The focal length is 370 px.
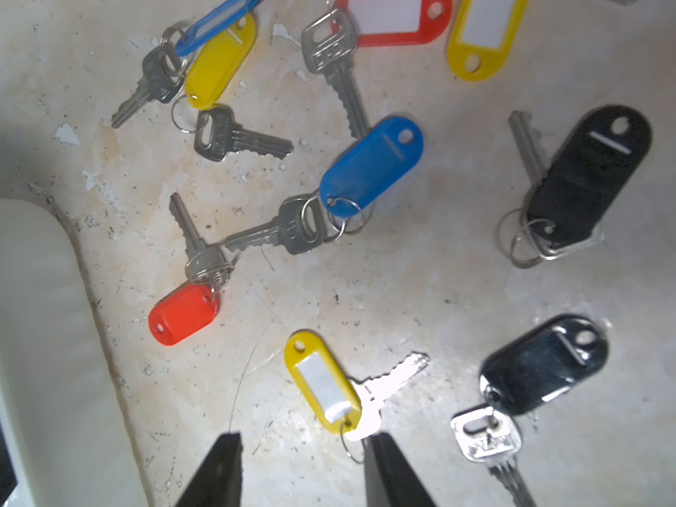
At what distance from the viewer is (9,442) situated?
0.458 ft

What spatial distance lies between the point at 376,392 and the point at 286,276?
0.064 metres

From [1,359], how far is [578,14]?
0.852 feet

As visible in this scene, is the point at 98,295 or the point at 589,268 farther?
the point at 98,295

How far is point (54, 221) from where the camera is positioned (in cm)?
19.4

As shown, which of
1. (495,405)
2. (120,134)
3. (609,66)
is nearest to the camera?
(609,66)

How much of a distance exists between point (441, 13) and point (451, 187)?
0.209 ft

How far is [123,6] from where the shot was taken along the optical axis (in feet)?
0.584

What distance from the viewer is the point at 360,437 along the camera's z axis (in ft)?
0.582

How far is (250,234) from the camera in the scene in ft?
0.580

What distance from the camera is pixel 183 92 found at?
0.577 feet

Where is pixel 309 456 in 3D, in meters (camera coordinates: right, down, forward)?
(-0.015, 0.093, 0.186)

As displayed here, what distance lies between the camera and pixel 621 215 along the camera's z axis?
0.147 meters

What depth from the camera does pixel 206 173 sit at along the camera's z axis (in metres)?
0.179

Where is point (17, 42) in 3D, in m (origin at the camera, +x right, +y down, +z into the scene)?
(-0.194, -0.119, 0.196)

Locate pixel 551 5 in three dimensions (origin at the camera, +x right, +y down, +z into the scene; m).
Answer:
(0.075, -0.083, 0.143)

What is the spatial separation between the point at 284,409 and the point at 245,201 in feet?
0.325

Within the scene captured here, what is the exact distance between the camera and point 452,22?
0.150 meters

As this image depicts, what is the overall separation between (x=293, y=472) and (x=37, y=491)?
0.376 ft

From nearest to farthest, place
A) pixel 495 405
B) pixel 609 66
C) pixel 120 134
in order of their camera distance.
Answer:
pixel 609 66, pixel 495 405, pixel 120 134

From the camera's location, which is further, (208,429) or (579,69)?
(208,429)

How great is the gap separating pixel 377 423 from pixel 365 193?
97 millimetres

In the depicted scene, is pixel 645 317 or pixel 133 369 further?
pixel 133 369
